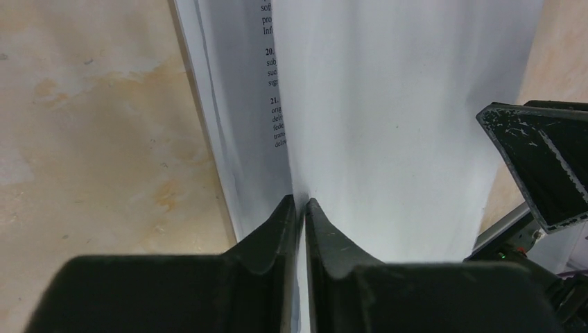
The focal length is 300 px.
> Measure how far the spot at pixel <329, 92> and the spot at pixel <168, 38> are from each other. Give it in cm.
7.8cm
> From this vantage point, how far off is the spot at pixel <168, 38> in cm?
11.1cm
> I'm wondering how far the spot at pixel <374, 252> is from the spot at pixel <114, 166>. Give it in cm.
18.6cm
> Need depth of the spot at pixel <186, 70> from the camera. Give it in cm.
11.8cm
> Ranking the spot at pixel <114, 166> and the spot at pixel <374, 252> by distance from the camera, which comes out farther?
The spot at pixel <374, 252>
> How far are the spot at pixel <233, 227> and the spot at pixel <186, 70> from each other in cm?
8.3cm
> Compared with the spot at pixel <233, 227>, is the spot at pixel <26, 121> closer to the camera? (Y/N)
Y
